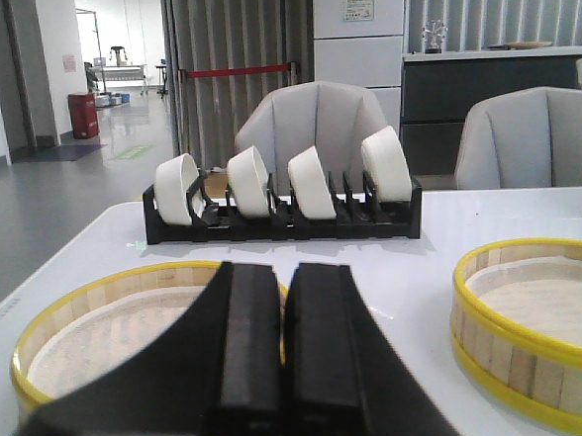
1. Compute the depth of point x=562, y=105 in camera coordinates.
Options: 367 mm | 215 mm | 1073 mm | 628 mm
1073 mm
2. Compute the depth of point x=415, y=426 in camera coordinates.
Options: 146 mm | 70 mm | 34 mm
70 mm
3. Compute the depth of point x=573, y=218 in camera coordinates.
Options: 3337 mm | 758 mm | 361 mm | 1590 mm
758 mm
